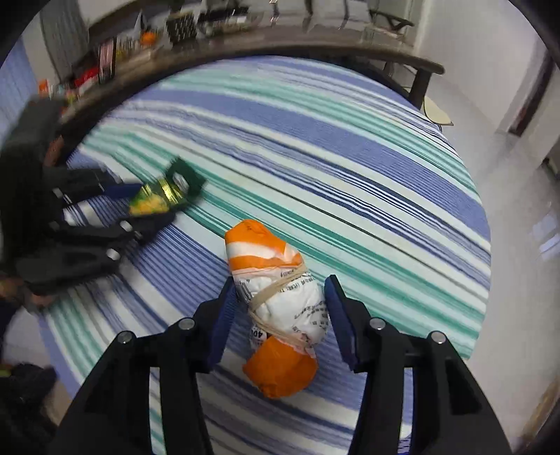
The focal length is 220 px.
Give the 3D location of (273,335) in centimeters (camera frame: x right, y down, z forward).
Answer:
(-0.3, 4.9, 9.4)

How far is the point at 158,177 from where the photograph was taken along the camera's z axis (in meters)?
0.201

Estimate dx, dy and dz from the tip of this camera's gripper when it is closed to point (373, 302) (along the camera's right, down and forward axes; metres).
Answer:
(0.068, 0.017, 0.014)

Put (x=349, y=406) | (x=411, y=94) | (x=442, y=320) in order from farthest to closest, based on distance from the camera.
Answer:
(x=411, y=94) > (x=442, y=320) > (x=349, y=406)

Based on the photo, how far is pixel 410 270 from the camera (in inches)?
6.03

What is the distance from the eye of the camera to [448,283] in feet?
0.476

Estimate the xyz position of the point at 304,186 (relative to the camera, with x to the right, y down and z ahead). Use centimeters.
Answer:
(2.2, -4.1, 19.1)

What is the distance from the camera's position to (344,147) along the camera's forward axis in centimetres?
21.6

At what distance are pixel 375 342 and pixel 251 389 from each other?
99 millimetres

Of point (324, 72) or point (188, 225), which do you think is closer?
point (188, 225)

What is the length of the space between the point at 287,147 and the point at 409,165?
0.141m

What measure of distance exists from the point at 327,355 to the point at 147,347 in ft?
0.370

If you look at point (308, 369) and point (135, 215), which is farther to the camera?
point (135, 215)

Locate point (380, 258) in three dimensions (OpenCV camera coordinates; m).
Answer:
(0.080, 0.022, 0.159)

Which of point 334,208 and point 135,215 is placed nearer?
point 135,215

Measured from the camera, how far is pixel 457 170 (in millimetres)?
208

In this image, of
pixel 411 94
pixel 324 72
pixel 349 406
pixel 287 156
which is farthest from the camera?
pixel 411 94

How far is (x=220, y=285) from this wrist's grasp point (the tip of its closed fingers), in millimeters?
50

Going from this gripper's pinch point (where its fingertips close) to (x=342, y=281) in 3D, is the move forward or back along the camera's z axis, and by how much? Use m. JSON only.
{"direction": "forward", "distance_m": 0.022}

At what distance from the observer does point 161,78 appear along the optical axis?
35.2cm

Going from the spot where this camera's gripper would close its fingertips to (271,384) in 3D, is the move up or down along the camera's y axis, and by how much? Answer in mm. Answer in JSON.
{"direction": "down", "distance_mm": 36}

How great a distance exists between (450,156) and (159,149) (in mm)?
391

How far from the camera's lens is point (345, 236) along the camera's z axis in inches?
6.60

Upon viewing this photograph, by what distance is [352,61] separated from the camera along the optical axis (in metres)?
0.733

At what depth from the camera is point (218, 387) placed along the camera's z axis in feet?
0.381

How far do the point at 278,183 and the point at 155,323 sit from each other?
15.9 cm

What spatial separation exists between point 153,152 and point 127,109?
0.218 meters
